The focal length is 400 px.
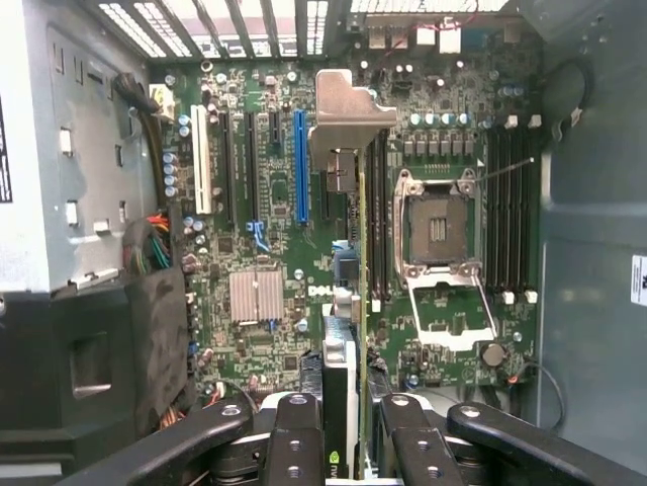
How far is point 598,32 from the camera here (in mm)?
263

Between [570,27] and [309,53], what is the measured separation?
184 millimetres

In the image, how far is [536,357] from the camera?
0.356m

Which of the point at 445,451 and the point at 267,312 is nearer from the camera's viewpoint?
the point at 445,451

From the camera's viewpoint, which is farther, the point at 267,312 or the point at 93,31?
the point at 267,312

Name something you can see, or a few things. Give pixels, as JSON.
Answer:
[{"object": "graphics card", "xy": [347, 112]}]

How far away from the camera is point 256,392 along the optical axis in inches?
13.80

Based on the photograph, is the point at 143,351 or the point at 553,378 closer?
the point at 143,351

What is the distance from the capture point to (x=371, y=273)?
0.343 meters

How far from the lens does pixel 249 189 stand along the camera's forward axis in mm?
335

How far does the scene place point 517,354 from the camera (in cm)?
36.0

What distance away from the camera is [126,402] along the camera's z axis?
226mm

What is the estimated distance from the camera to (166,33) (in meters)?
0.271

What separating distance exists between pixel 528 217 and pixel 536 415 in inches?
7.09

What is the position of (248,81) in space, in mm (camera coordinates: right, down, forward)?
(-62, -137, 328)

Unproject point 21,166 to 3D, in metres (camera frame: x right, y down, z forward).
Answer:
(-0.144, -0.039, 0.188)

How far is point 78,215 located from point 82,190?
1.5 cm

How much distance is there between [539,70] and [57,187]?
366 millimetres
